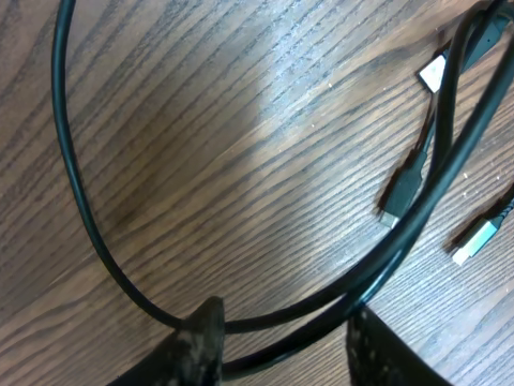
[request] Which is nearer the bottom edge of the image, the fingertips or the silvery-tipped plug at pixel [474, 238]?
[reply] the fingertips
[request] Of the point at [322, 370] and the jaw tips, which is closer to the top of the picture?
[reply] the jaw tips
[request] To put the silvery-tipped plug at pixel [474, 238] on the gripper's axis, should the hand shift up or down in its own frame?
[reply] down
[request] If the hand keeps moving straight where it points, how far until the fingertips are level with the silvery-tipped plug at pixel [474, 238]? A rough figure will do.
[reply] about 0.09 m
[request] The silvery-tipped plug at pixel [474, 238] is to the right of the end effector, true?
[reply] yes
